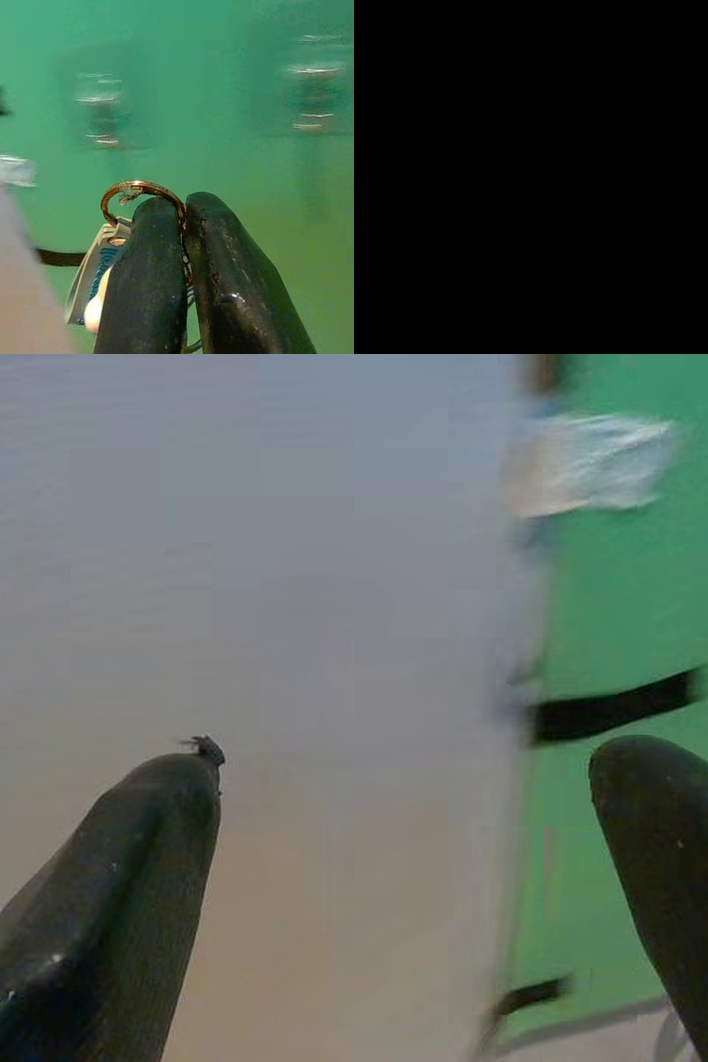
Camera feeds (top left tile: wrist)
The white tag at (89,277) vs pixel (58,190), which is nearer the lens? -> white tag at (89,277)
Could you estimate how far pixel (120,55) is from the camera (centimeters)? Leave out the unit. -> 14.7
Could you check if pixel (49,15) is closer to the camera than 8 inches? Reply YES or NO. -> YES
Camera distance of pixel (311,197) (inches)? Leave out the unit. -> 6.5
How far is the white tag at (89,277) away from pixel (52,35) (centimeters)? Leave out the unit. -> 12.2
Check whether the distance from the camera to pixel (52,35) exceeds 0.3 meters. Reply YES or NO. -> NO
